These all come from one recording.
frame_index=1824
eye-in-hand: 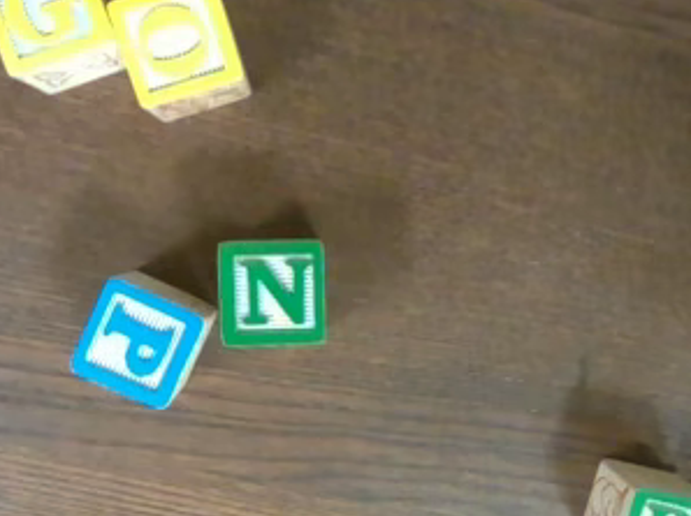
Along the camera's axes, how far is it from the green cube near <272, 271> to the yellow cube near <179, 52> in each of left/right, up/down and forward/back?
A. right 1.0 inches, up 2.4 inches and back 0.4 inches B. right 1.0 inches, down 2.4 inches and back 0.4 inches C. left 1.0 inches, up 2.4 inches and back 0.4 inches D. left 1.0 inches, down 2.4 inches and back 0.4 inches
C

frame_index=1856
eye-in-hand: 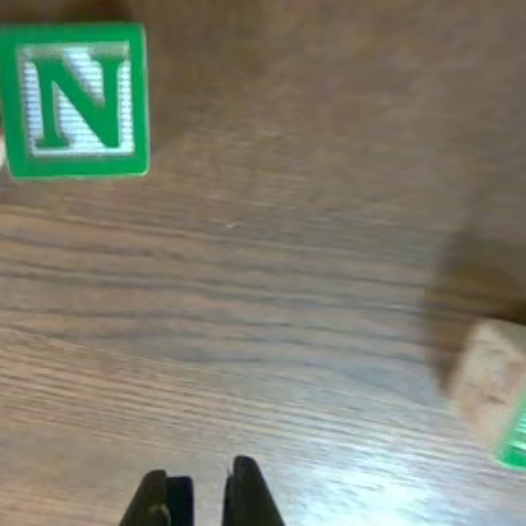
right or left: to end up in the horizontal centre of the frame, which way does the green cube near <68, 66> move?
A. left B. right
B

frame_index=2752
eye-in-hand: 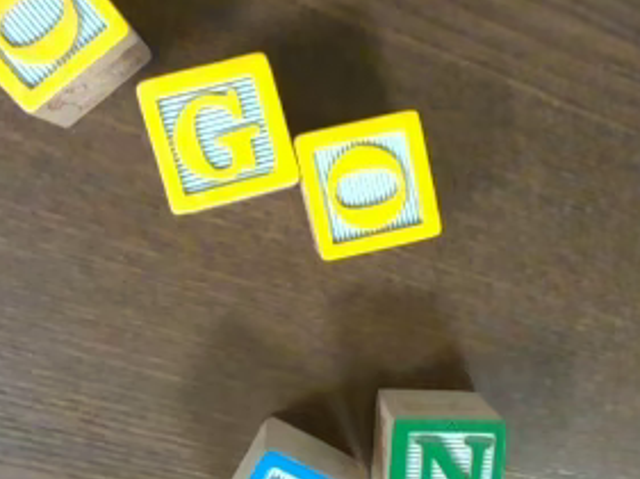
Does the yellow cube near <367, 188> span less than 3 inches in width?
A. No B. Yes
B

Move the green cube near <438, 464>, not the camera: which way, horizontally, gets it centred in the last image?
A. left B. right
A

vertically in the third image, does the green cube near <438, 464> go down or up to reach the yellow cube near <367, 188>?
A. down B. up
B

